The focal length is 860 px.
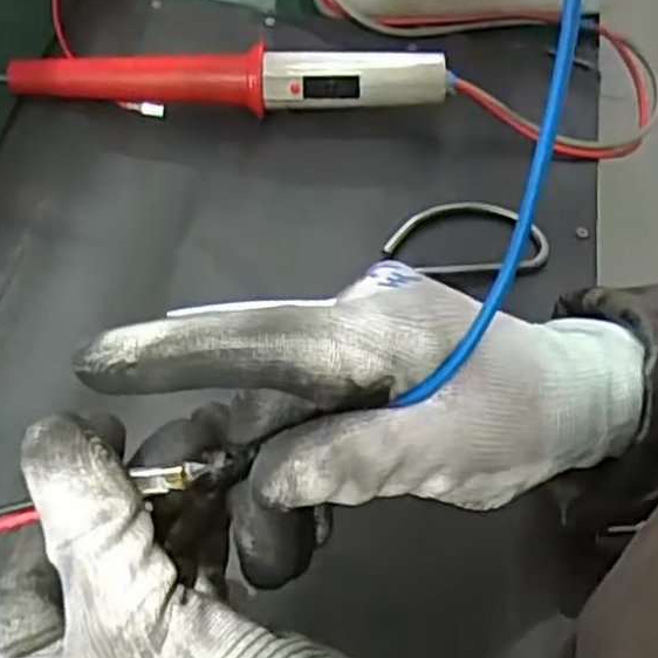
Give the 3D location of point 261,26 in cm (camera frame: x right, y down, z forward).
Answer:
(-4.4, -19.7, 55.0)

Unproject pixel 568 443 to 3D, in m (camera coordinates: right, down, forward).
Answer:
(0.073, 0.035, 0.263)

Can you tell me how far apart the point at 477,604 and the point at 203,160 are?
11.01 inches

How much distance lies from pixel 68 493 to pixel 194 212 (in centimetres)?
27.2

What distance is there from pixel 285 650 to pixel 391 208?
30.4 cm

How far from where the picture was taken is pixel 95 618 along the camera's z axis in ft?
0.691

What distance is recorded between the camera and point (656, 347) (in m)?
0.280

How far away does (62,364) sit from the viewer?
41.5cm

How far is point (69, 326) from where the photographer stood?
0.428m

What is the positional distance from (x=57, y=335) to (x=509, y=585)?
0.243 metres

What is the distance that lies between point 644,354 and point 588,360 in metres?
0.023

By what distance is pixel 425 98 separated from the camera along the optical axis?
1.589 ft

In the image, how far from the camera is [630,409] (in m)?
0.283

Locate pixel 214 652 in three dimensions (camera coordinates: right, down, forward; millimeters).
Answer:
(-27, 76, 204)

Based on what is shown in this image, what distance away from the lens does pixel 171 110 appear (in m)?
0.503

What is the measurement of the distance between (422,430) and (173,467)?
7.0 cm

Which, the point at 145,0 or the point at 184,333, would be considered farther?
the point at 145,0

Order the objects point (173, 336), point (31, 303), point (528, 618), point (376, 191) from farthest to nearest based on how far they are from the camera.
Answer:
point (376, 191), point (31, 303), point (528, 618), point (173, 336)

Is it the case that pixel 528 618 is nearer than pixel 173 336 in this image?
No

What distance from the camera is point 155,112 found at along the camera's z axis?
19.80 inches

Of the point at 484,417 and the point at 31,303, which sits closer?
the point at 484,417

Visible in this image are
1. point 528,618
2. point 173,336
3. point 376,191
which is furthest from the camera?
point 376,191

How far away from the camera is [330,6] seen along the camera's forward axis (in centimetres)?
54.1
